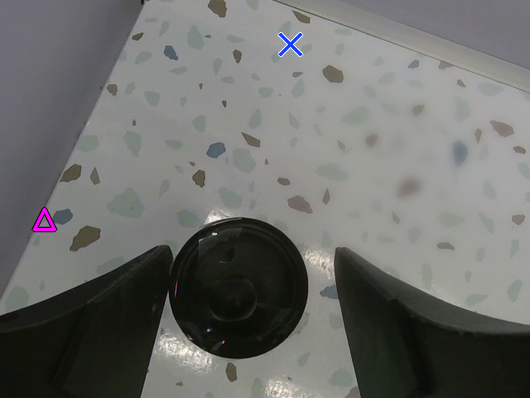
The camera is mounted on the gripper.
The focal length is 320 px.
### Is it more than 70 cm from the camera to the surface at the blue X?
No.

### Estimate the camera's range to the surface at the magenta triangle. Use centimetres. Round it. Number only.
25

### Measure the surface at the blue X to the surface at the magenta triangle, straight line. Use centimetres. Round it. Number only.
25

